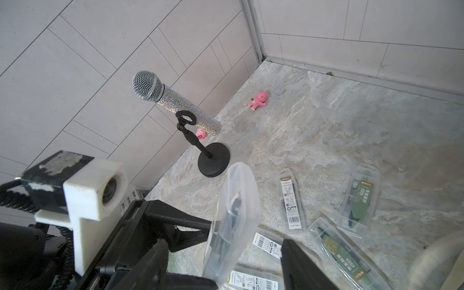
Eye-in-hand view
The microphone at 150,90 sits 0.300 m from the gripper's fingertips.
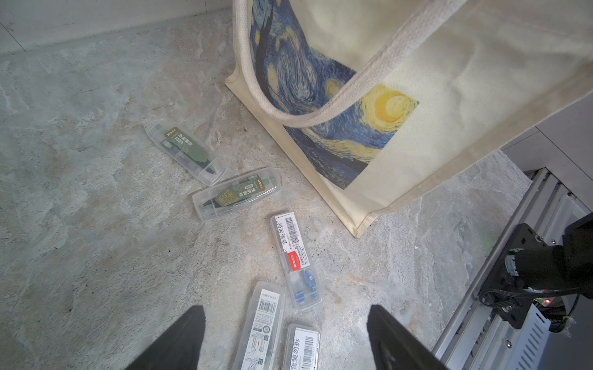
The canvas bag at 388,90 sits 0.163 m from the gripper's fingertips.
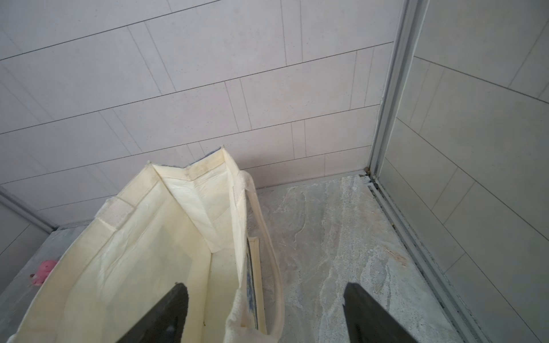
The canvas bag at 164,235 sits 0.323 m from the gripper's fingertips.
